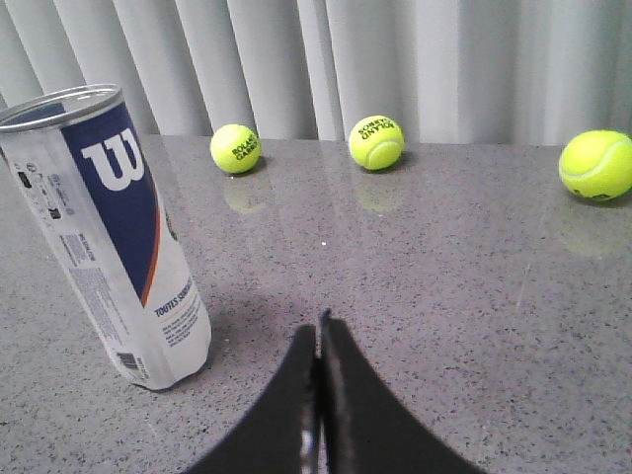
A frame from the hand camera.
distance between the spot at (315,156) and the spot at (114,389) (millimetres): 423
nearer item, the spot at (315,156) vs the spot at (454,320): spot at (454,320)
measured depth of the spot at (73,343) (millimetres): 427
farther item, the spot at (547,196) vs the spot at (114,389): spot at (547,196)
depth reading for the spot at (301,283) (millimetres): 443
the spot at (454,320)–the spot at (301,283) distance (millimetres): 140
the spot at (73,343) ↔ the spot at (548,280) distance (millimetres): 402
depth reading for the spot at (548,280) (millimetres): 390
